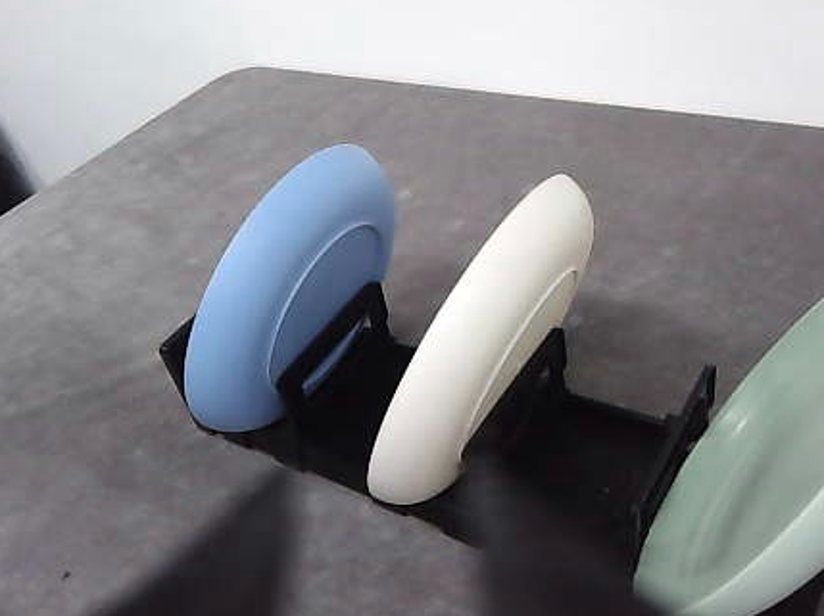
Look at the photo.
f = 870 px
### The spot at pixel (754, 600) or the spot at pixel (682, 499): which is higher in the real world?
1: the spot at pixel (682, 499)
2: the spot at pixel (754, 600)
2

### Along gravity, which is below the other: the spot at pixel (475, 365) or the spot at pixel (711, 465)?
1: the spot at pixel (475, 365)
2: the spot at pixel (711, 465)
2

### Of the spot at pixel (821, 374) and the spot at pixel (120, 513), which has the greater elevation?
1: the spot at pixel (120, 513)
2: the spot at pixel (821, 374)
2

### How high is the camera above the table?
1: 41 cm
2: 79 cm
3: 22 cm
1

